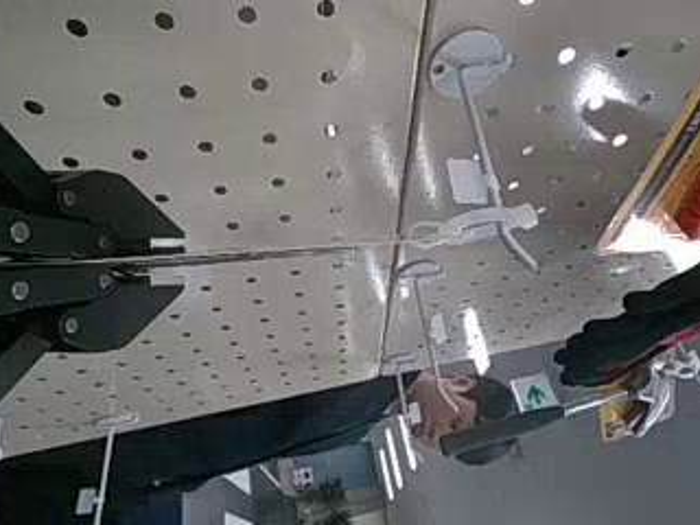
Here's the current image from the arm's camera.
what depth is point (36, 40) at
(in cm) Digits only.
17.1
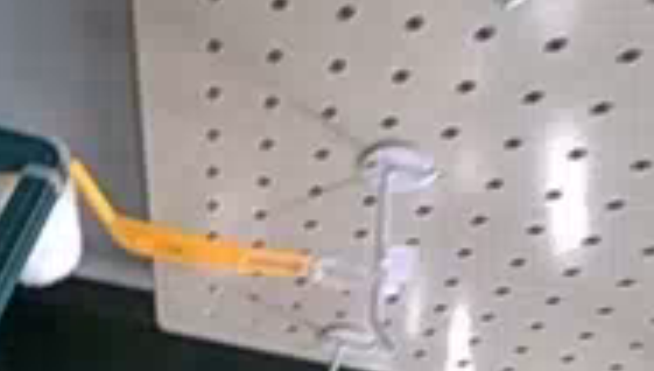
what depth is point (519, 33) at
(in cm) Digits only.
33.1
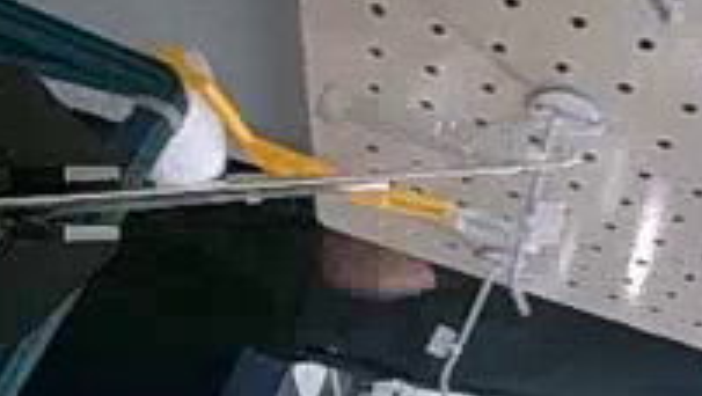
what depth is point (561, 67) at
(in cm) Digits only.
32.8
